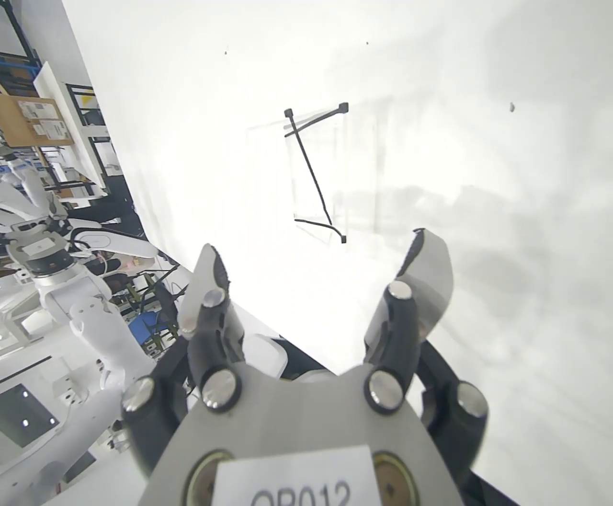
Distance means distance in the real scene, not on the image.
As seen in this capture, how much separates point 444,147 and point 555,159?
0.049m

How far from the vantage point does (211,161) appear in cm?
29.6

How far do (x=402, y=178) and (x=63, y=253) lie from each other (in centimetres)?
64.8

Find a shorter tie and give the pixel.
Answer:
(318, 119)

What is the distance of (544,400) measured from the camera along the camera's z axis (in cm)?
14.0

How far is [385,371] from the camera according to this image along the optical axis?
6.3 centimetres

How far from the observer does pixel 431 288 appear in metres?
0.087

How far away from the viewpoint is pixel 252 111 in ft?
0.715

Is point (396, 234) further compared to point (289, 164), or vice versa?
point (289, 164)

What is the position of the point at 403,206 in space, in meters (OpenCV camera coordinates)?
(0.068, -0.025, 0.156)

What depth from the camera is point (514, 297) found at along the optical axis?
0.133 meters

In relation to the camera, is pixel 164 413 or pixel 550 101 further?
pixel 550 101

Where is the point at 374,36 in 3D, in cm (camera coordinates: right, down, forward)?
(4.0, -12.7, 13.4)

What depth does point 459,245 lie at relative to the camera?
143mm

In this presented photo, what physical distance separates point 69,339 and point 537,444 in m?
6.227

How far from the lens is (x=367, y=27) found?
0.440ft

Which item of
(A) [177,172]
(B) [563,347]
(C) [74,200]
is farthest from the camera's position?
(C) [74,200]

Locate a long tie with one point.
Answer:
(311, 168)

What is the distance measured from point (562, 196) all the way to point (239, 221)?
29.5 cm
